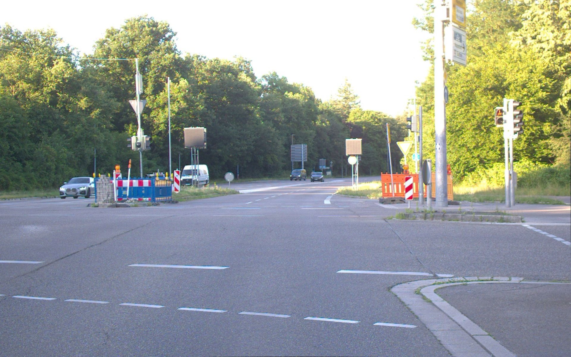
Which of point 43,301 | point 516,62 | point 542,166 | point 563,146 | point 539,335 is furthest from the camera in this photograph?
point 516,62

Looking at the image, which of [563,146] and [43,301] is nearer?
[43,301]

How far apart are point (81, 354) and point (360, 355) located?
2195mm

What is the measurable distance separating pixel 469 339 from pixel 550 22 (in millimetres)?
60476

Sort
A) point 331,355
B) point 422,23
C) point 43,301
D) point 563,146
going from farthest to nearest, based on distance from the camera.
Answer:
point 422,23 → point 563,146 → point 43,301 → point 331,355

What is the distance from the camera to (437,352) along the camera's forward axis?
8.03 metres

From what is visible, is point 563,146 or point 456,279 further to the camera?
point 563,146

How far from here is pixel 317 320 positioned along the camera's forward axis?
961cm

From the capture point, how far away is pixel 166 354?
26.2 ft

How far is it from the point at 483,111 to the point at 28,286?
49975 mm

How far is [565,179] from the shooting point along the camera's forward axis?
49161 mm

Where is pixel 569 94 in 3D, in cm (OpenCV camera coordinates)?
(1745, -489, 6207)

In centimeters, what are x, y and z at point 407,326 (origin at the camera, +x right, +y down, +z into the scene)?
(112, 136, 920)

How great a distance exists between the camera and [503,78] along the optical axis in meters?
60.4

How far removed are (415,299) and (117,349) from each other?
13.0ft

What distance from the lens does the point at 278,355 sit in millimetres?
7874

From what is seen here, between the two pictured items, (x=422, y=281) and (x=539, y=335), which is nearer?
(x=539, y=335)

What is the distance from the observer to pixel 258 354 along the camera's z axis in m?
7.98

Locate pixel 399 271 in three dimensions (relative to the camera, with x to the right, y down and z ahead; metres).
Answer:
(1.52, 1.25, 13.38)

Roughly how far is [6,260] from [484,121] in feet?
153

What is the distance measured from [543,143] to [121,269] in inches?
1929

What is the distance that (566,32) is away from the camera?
64.7m

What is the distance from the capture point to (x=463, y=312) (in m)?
10.1
